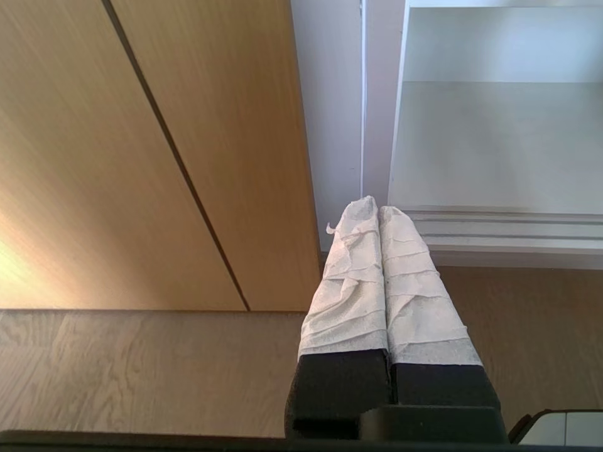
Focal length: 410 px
**Question:** How do the point at (129,193) and the point at (482,233) compare, which is closer to the camera?
Options: the point at (129,193) | the point at (482,233)
**Answer:** the point at (129,193)

**Question:** Looking at this photo, would you say the point at (63,241) is nearer to the camera than the door tracks at (561,226)?
Options: Yes | No
**Answer:** Yes

**Question:** How far would I have to move to get from the door tracks at (561,226) to the point at (129,193) in a straight line?
Options: 85.1 centimeters | 124.9 centimeters | 57.9 centimeters
**Answer:** 85.1 centimeters

**Question:** What's the distance from my viewpoint to the point at (543,162)?
Options: 155.9 centimeters | 96.0 centimeters | 59.1 centimeters
**Answer:** 96.0 centimeters

